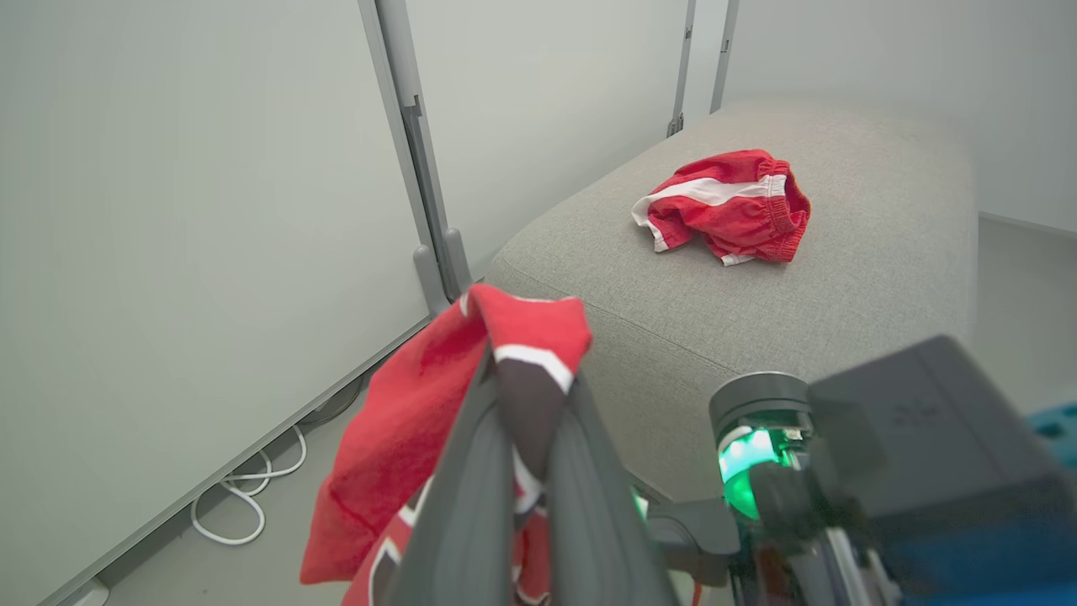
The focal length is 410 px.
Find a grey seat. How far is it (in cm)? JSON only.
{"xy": [701, 322], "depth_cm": 42.0}
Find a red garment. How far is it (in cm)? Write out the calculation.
Position in the image: (730, 196)
Endpoints: (632, 214), (808, 203)
Apparent span = sqrt((808 - 632)^2 + (214 - 203)^2) = 176 px
True span ≈ 20.7 cm
Distance from the camera = focal length * true span / apparent span = 410 * 20.7 / 176 = 48.2 cm
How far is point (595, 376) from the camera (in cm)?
48.3
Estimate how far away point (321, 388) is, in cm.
72.5
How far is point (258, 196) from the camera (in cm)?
54.3
